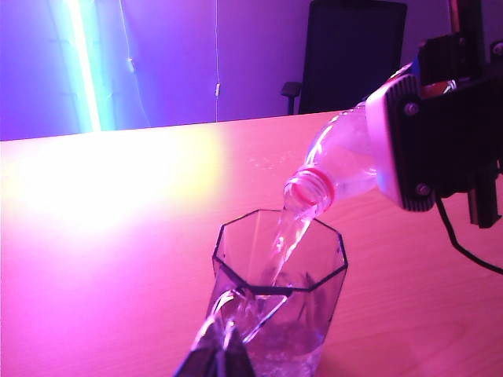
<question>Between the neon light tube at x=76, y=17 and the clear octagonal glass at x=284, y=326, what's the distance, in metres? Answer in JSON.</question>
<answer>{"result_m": 1.735}</answer>
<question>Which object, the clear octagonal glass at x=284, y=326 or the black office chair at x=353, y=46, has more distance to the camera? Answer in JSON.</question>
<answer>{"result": "black office chair"}</answer>
